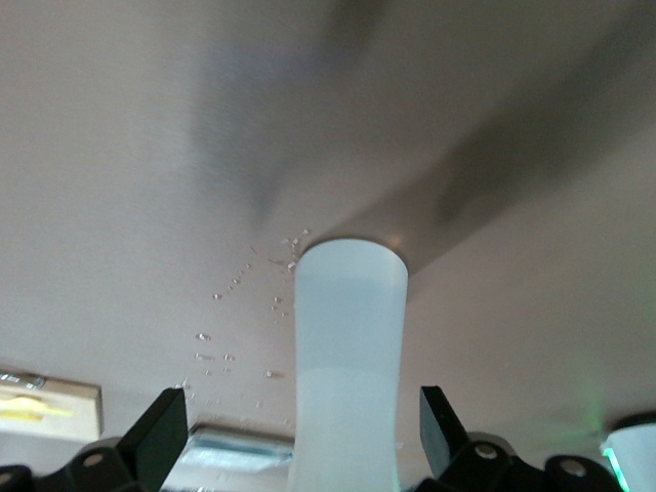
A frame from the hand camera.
### Tell me the distance between the camera and the spot at (69, 473). I need it in cm. Digits only.
9.8

### Checking: how far is the spot at (567, 256) from my camera right now? I need it in cm. Digits only.
23.3

### Could you estimate how far the spot at (362, 263) is from the camera? I need it in cm. Digits only.
22.7

### In this picture, how far from the camera is the spot at (57, 398)? I need it in cm. Digits only.
50.3

### Are the camera and the spot at (577, 84) separated by more than 8 cm? True or false?
True.

